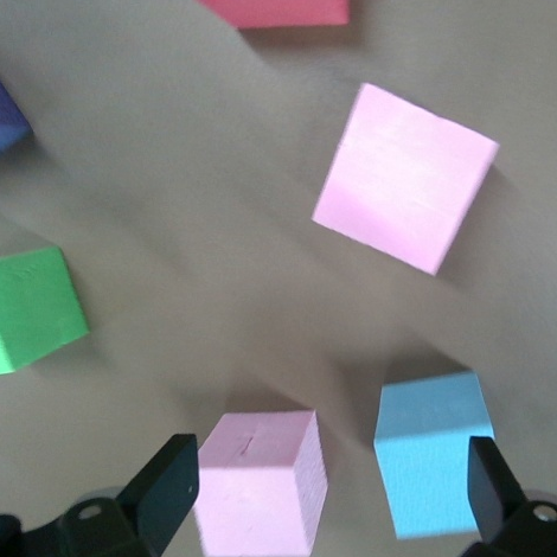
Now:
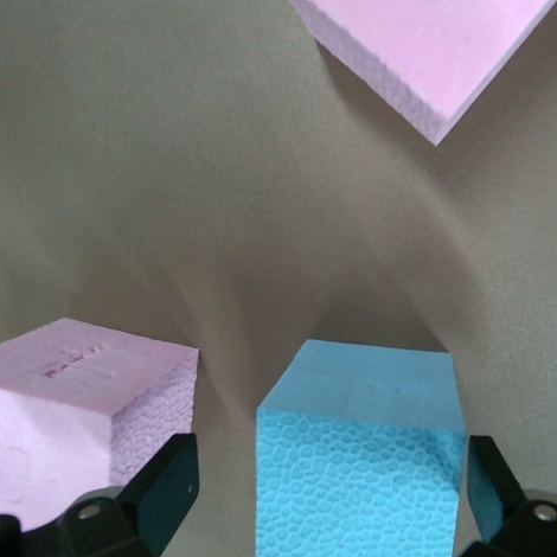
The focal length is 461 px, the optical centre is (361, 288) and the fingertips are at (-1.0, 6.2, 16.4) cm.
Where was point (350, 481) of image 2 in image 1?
[436, 470]
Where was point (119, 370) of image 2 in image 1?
[278, 438]
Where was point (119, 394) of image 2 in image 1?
[288, 453]
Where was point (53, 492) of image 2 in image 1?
[270, 518]
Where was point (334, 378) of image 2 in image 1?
[409, 411]
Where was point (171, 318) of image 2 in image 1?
[289, 395]
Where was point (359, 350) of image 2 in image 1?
[417, 386]
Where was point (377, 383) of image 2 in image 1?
[435, 407]
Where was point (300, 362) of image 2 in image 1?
[385, 405]
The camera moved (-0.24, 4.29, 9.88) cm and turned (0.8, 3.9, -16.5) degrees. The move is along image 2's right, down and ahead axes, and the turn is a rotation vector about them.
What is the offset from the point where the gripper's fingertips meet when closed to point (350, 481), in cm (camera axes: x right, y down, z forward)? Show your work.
Match in image 1: (436, 470)
Lens distortion: small
Corrected for the turn = (436, 470) rotated by (-0.8, -3.9, 16.5) degrees = (349, 486)
Parallax in y = 486 − 481 = 5 px, too small to triangulate
Depth by eye ≈ 13.0 cm
Right of the camera = (x − centre x) × depth ÷ focal length = (350 − 361) × 13.0 ÷ 461 = -0.3 cm
Down from the camera = (y − centre y) × depth ÷ focal length = (481 − 288) × 13.0 ÷ 461 = 5.4 cm
Offset = (right, down, depth) − fingertips = (-0.3, 5.4, 13.0) − (-1.0, 6.2, 16.4) = (0.7, -0.8, -3.4) cm
Between the fingers? maybe
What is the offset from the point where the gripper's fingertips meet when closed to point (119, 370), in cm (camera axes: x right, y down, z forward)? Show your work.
Match in image 1: (278, 438)
Lens distortion: small
Corrected for the turn = (278, 438) rotated by (-0.8, -3.9, 16.5) degrees = (204, 413)
Parallax in x = 204 − 119 = 85 px
Pixels from centre = 204 − 361 = -157 px
Depth = (focal length × move right − pixels from centre × move ahead) ÷ parallax = (461 × (-0.24) − (-157) × 9.88) ÷ 85 = (-110.64 − (-1551.16)) ÷ 85 = 1440.52 ÷ 85 = 16.9 cm
Right of the camera = (x − centre x) × depth ÷ focal length = (119 − 361) × 16.9 ÷ 461 = -8.9 cm
Down from the camera = (y − centre y) × depth ÷ focal length = (370 − 288) × 16.9 ÷ 461 = 3.0 cm
Offset = (right, down, depth) − fingertips = (-8.9, 3.0, 16.9) − (-1.0, 6.2, 16.4) = (-7.9, -3.2, 0.5) cm
Between the fingers? no
